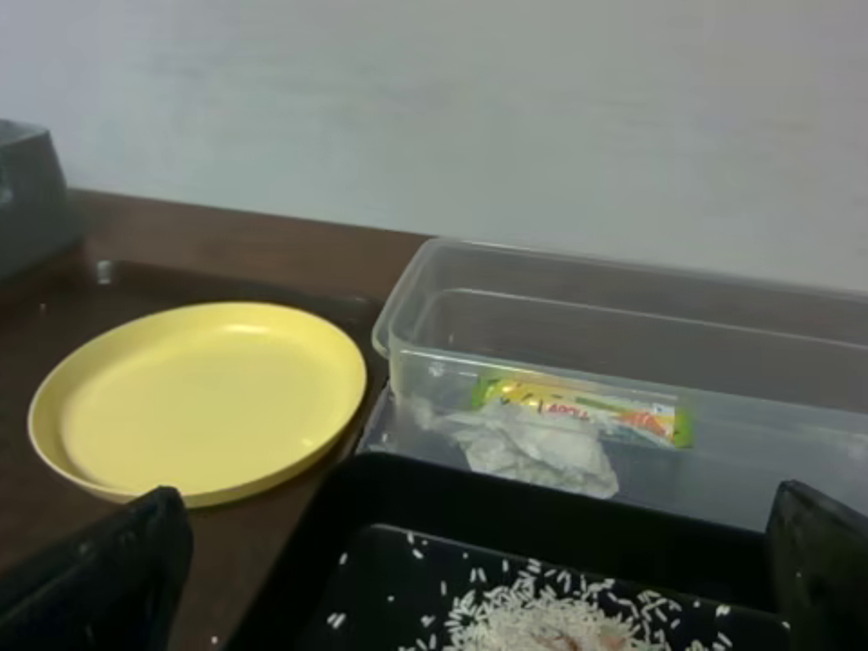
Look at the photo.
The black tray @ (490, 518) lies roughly 19.7cm from the fingertips.
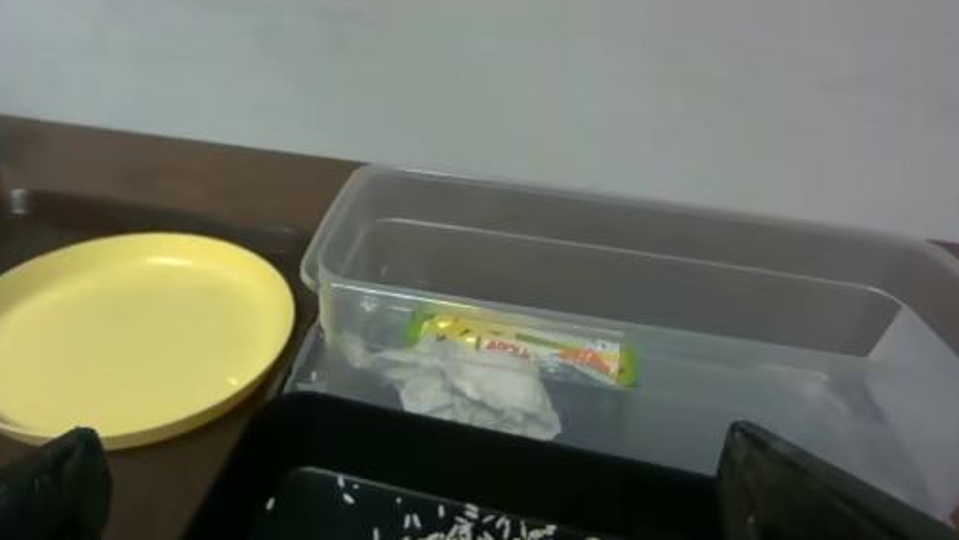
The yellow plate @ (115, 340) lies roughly 31.3cm from the fingertips.
